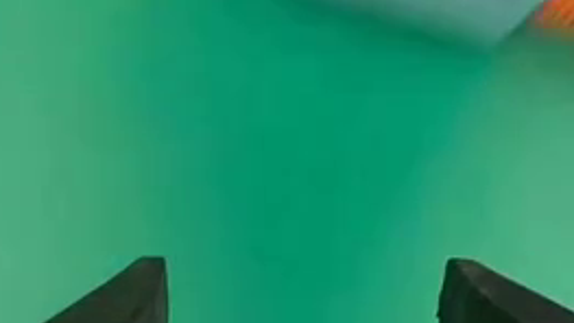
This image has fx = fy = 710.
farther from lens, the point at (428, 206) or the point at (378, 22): The point at (378, 22).
